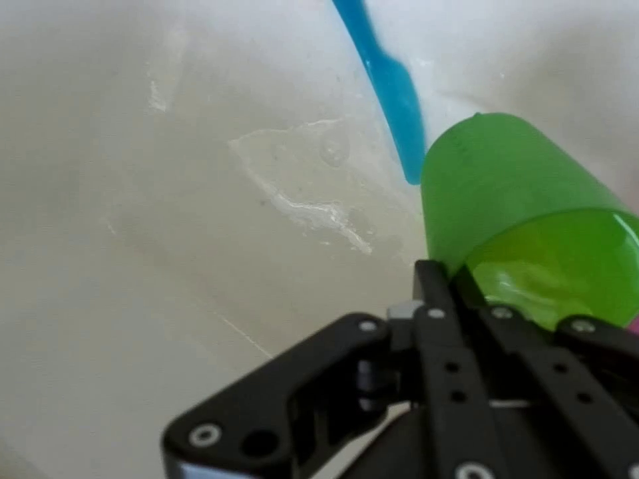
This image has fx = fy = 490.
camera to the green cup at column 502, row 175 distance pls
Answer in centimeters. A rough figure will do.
16 centimeters.
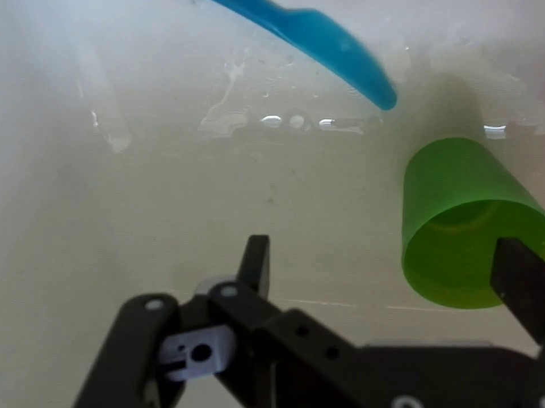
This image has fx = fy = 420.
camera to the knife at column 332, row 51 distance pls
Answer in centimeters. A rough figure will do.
23 centimeters.
